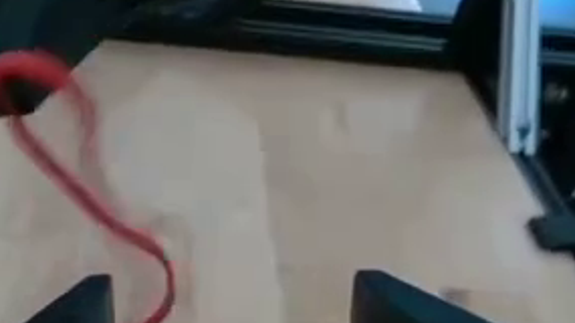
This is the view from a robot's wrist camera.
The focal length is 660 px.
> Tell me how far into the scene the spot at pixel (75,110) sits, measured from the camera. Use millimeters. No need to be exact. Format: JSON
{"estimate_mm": 445}
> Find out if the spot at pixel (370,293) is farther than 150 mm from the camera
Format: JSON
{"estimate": false}
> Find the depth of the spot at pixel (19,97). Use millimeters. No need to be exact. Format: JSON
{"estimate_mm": 113}
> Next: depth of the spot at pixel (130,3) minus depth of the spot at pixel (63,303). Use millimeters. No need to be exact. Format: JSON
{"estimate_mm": 82}
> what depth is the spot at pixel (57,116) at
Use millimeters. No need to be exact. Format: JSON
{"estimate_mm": 435}
